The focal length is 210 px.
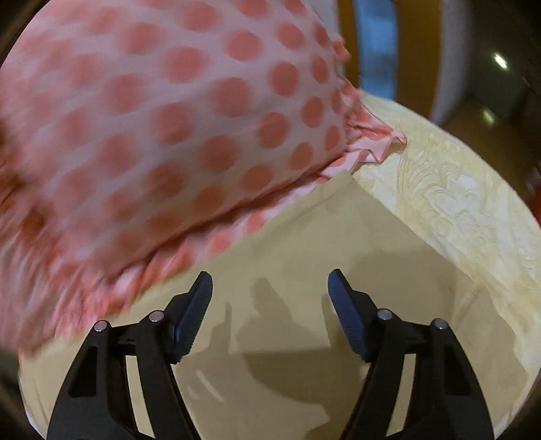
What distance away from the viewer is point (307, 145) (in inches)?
8.06

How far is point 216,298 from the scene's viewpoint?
0.179 m

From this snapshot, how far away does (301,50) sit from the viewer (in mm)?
151

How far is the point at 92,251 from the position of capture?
0.171 metres

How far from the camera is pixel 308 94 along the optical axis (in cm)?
17.6

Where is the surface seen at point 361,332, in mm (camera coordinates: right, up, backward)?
(37, -45, -69)

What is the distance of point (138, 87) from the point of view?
0.355 ft

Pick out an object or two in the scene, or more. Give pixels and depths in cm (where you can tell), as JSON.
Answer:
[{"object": "pants", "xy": [304, 237], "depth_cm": 19.6}, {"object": "pale yellow patterned bedspread", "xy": [456, 189]}]

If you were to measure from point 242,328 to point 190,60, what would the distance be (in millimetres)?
220

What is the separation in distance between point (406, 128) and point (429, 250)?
8.41 inches

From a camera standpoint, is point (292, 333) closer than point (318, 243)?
Yes

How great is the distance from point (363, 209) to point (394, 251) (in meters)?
0.055

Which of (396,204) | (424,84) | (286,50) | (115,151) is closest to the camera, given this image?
(115,151)

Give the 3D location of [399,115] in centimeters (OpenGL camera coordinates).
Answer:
(22.6, 18.4, -28.0)

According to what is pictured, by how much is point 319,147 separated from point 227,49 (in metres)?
0.138

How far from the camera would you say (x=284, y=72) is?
0.504 ft

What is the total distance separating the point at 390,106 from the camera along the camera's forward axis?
0.302 metres

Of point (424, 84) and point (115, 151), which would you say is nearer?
point (115, 151)
